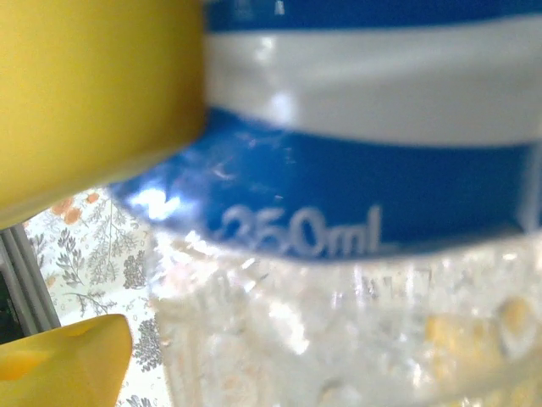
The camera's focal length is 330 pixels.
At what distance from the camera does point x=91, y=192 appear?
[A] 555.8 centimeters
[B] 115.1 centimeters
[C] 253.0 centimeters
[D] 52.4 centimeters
D
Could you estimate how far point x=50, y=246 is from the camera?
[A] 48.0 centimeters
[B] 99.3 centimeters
A
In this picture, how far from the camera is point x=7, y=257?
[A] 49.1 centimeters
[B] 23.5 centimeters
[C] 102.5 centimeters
A
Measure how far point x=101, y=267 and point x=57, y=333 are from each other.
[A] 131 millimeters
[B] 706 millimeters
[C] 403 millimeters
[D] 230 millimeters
C
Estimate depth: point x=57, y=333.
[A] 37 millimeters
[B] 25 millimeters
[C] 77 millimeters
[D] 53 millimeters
C
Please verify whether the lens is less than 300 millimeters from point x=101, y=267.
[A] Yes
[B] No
B
